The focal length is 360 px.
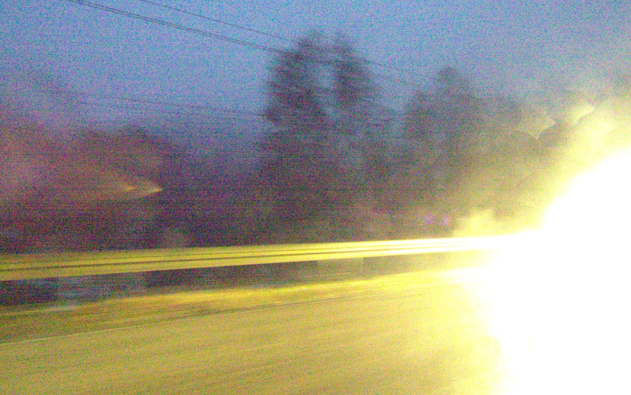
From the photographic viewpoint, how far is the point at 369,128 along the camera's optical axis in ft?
93.7

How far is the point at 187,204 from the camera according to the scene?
2184 cm

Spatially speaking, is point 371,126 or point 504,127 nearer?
point 371,126

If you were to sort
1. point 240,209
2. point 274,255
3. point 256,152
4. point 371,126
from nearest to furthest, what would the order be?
1. point 274,255
2. point 256,152
3. point 240,209
4. point 371,126

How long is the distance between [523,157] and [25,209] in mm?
40590

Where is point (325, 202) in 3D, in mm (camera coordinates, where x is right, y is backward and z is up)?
(755, -28458, -340)

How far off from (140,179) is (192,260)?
16.4 metres

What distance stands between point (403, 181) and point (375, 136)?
470 cm

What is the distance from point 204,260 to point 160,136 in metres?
72.8

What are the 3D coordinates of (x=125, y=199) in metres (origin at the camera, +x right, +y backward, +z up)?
(-11.24, -21.47, -0.11)

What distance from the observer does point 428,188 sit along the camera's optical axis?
39.4 meters

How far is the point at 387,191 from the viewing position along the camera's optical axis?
102ft

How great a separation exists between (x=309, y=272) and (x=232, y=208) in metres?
8.68

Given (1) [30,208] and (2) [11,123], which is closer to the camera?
(2) [11,123]

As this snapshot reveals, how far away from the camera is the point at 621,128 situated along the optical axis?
141ft

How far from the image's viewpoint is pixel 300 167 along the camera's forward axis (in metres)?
23.5

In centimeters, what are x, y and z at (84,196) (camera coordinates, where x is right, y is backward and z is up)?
(-1426, -2246, 3)

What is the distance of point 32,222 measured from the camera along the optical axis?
18.2 m

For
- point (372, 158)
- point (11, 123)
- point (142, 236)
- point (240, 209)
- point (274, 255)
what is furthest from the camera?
point (372, 158)

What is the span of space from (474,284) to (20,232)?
2054 centimetres

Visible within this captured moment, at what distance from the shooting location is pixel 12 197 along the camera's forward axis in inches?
739

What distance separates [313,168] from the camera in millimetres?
32023

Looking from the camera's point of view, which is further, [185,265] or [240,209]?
[240,209]
